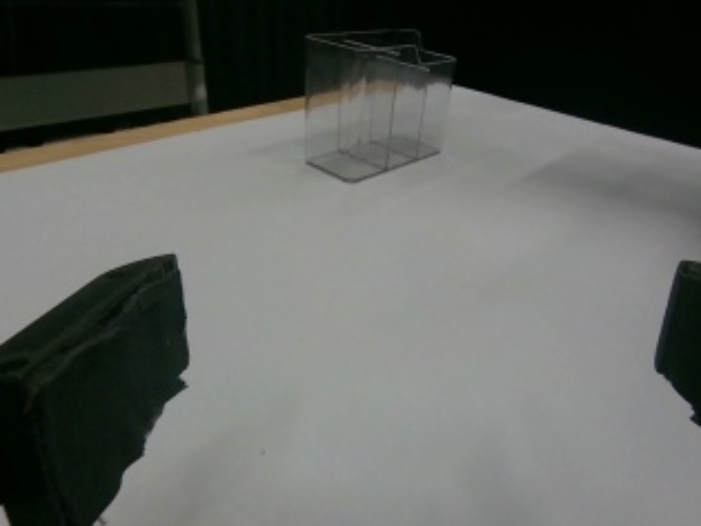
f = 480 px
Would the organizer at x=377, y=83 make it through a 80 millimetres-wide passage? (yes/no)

No

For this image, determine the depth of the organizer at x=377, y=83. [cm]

Approximately 37.0 centimetres.

